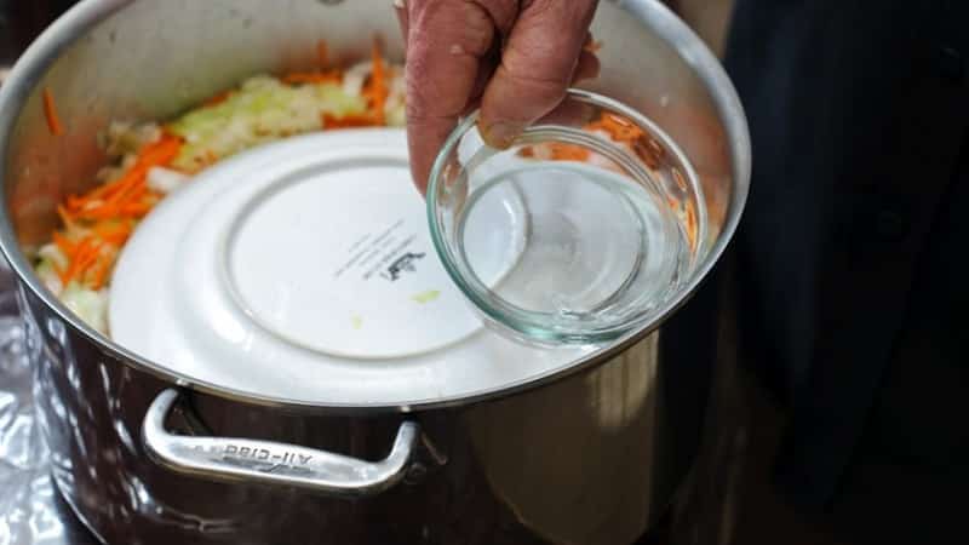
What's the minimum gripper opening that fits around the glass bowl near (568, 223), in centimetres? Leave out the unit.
11.6

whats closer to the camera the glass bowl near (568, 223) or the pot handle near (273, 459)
pot handle

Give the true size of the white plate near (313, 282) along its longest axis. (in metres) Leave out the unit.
0.215

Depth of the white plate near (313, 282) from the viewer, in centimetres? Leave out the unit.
77.2

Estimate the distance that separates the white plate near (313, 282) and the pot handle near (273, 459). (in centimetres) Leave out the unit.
16.3

